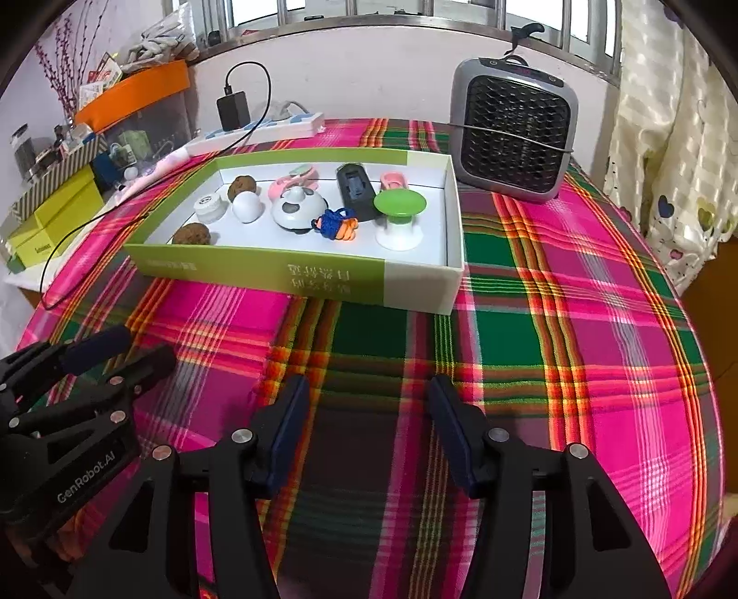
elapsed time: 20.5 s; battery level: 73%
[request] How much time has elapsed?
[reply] 20.5 s
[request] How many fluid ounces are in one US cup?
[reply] 8 fluid ounces
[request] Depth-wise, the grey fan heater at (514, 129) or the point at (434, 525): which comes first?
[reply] The point at (434, 525)
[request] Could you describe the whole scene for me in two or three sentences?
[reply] A table covered with a bright plaid cloth holds a shallow green and white box with small items in it, including two brown balls, a white ball and a green-topped object. A grey heater-like appliance stands to the right of the box, and a power strip with a black adapter sits behind it. Black gripper jaws reach in from the bottom, and there is a barred window at the back and a pale patterned curtain on the right.
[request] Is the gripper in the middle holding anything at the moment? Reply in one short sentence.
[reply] No, its jaws are open and empty.
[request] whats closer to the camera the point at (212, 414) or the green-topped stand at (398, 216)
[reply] The point at (212, 414)
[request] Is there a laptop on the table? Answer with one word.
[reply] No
